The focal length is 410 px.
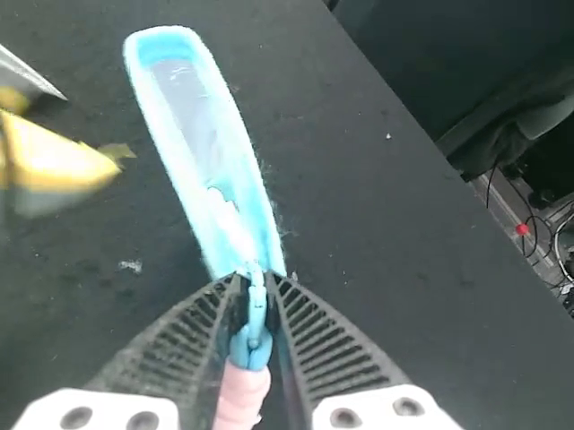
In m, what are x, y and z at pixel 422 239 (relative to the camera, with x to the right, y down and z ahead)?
(0.144, 0.029, 0.414)

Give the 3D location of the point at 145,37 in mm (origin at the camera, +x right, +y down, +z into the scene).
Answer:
(-61, -78, 184)

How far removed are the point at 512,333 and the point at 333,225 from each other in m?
0.206

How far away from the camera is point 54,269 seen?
0.302 metres

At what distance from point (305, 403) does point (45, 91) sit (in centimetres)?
37.6

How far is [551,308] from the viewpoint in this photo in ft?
1.396

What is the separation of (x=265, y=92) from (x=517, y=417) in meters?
0.393

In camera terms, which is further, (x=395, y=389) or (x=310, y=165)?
(x=310, y=165)

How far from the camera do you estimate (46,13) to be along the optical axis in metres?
0.391

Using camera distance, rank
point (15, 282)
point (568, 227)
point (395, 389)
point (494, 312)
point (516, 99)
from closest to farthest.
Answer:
1. point (395, 389)
2. point (15, 282)
3. point (494, 312)
4. point (516, 99)
5. point (568, 227)

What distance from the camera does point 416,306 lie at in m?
0.380

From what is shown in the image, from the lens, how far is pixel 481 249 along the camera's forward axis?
0.430 meters

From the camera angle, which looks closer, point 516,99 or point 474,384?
point 474,384

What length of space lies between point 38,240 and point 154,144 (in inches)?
4.84

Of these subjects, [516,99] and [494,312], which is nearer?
[494,312]

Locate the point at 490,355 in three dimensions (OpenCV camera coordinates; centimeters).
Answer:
(19.5, 13.5, 38.2)

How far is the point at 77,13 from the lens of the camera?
401 millimetres

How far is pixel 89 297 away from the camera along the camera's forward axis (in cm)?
30.1

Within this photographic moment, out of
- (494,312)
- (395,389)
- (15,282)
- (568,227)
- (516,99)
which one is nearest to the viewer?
(395,389)

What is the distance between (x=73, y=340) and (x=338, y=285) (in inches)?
8.44

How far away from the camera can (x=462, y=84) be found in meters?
0.669

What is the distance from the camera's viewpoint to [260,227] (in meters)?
0.152

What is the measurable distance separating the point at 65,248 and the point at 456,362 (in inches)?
13.60
